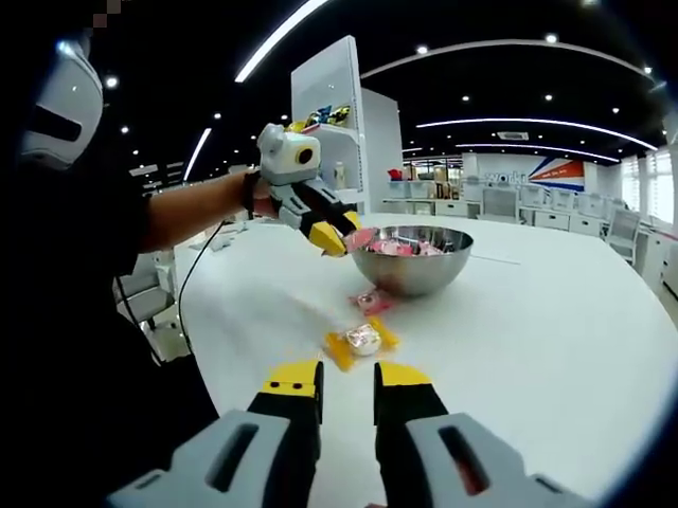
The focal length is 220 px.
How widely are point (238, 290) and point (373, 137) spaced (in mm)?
3154

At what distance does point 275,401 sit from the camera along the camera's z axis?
0.063m

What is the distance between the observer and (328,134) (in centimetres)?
113.9

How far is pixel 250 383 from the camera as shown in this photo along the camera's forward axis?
0.607ft

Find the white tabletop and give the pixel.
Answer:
[551,328]

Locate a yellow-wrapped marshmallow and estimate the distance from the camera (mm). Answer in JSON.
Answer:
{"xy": [362, 342], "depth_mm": 221}

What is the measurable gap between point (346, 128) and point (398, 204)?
197.4 cm

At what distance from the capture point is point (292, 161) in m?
0.268

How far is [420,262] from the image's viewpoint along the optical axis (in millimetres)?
257

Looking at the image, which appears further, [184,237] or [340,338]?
[184,237]

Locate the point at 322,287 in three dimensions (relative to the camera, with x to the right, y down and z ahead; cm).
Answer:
(-4.8, 5.9, 40.6)

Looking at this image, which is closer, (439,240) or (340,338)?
(340,338)

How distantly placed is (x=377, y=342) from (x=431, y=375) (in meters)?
0.068

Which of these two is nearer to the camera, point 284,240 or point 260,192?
point 260,192

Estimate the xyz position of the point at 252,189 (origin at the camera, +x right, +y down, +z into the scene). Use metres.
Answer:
(-0.147, -0.100, 0.311)

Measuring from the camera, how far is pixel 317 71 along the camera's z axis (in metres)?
1.268

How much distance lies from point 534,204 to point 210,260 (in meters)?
2.562

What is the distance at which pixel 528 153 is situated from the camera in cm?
507.9

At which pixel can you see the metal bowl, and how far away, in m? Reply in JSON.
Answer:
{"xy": [411, 262], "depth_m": 0.260}

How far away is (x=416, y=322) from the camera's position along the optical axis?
0.274 metres
